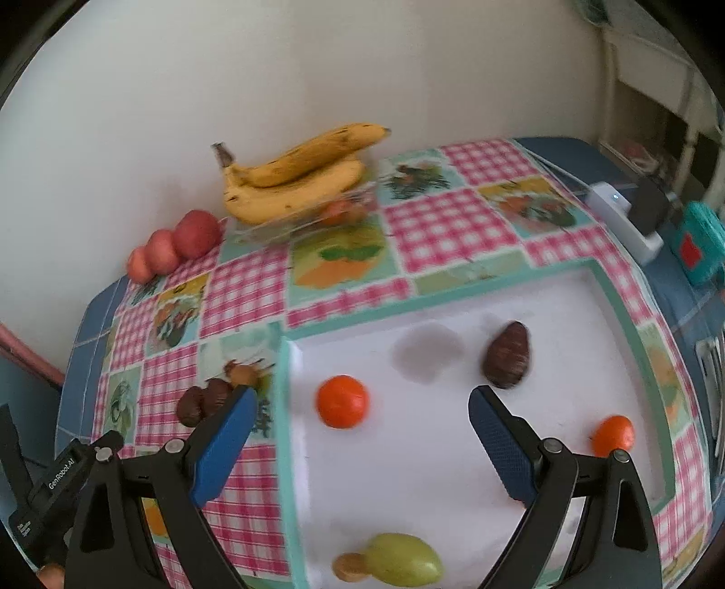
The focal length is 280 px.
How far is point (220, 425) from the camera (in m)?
0.079
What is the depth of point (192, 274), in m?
0.375
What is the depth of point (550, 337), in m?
0.192
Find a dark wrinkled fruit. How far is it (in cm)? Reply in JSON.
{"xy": [504, 364], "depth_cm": 16.7}
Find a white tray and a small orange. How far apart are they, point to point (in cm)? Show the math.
White tray: pixel (413, 469), depth ~ 17.3 cm
Small orange: pixel (343, 399), depth ~ 18.3 cm
Gap in the image plane ~ 7.2 cm
Depth gap = 18.3 - 17.3 = 1.0 cm
Total distance = sqrt(gap in the image plane**2 + depth gap**2) = sqrt(7.2**2 + 1.0**2) = 7.3 cm
